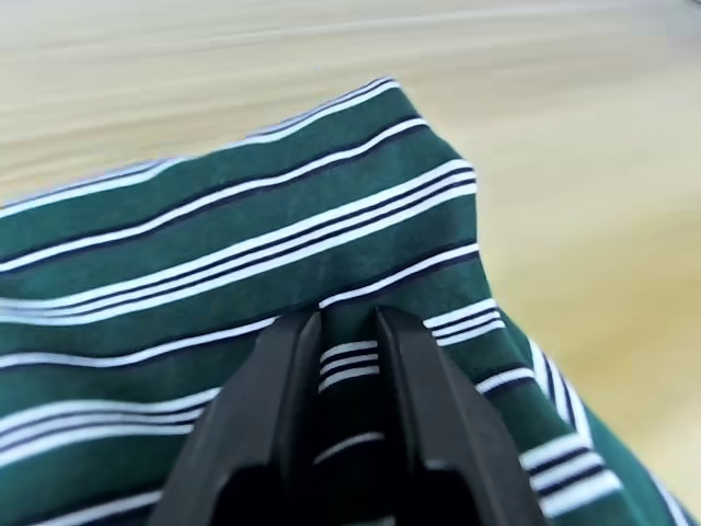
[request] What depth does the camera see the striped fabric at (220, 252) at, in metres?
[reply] about 0.098 metres
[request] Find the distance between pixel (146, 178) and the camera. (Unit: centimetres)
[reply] about 10.8 centimetres
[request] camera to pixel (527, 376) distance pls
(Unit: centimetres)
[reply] about 8.3 centimetres
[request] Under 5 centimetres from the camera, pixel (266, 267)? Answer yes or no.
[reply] no
